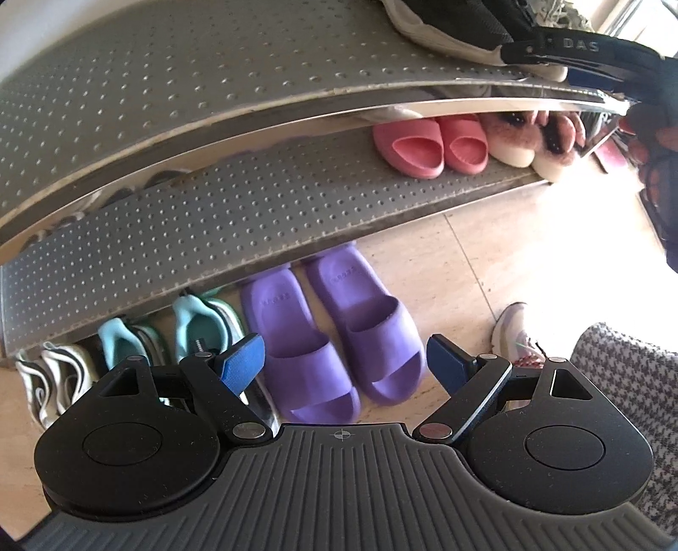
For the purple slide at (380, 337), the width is 9.1 cm.
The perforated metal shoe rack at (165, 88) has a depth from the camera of 17.2 cm.
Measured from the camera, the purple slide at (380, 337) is 37.5 cm away.
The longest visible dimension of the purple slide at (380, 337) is 23.4 cm.
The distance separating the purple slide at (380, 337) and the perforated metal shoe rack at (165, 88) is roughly 33.9 cm.
